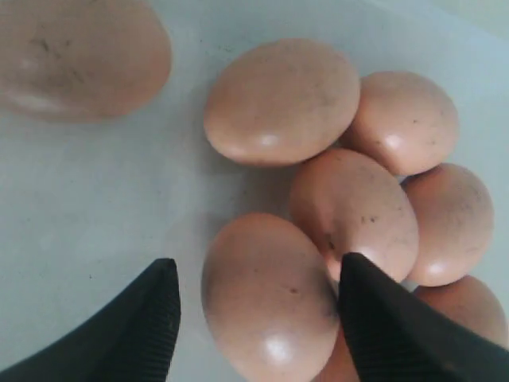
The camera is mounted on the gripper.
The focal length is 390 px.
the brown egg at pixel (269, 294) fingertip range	1.2 cm
